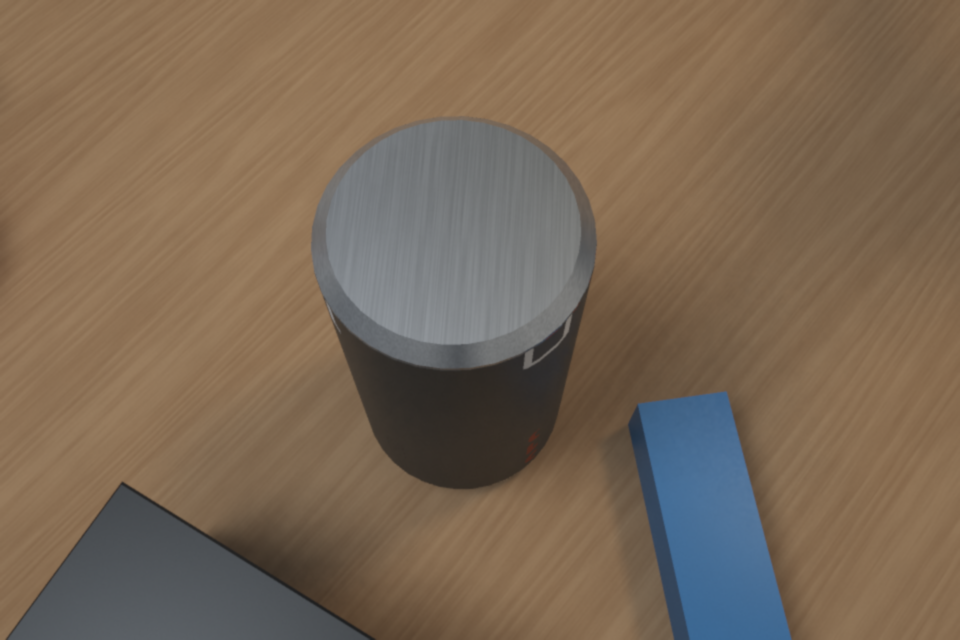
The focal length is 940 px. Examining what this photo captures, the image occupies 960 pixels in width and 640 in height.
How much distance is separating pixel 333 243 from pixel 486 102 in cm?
18.1

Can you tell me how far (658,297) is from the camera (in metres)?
0.341

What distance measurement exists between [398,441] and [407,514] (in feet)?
0.147

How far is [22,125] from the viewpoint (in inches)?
14.59

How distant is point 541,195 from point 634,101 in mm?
175

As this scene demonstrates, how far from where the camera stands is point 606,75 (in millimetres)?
380

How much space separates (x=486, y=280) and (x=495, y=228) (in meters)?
0.013

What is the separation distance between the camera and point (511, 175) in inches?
8.61

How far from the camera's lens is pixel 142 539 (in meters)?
0.232

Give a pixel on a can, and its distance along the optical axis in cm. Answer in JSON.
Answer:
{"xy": [456, 292], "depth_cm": 20.7}

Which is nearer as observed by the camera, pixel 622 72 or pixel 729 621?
pixel 729 621

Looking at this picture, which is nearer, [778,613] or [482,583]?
[778,613]

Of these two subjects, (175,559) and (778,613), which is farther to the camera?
(778,613)

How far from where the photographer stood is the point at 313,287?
34.2 cm

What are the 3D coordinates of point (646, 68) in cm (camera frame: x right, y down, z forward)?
(6.8, -10.2, 38.1)

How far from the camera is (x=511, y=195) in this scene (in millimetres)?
217

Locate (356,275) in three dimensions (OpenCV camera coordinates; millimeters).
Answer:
(-27, -10, 209)

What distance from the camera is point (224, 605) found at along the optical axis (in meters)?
0.226
